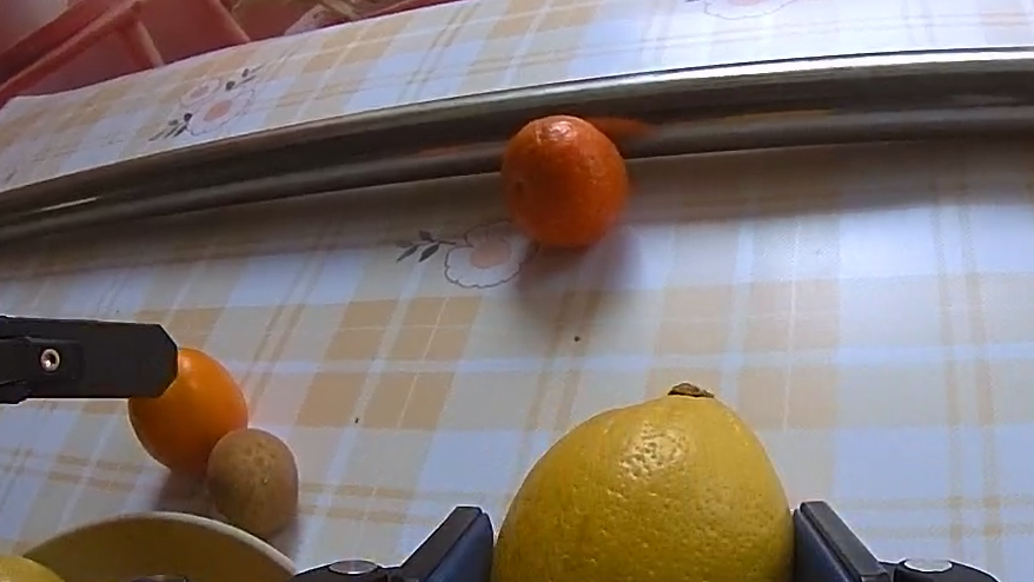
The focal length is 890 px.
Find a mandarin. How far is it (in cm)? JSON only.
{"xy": [565, 183], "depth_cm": 25.0}
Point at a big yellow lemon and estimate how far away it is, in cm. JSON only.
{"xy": [642, 571], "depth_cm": 11.6}
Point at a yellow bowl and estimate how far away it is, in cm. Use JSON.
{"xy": [153, 542], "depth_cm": 19.8}
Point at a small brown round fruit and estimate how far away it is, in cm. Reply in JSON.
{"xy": [253, 483], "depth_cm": 21.4}
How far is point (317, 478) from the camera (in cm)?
23.4
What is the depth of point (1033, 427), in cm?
19.3
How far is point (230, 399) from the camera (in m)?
0.23
